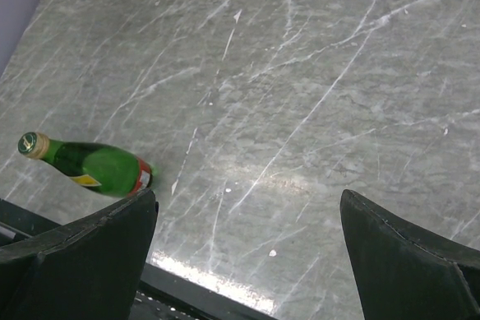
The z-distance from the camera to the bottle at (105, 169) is 16.1 inches.
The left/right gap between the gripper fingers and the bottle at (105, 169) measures 7.5 inches left.
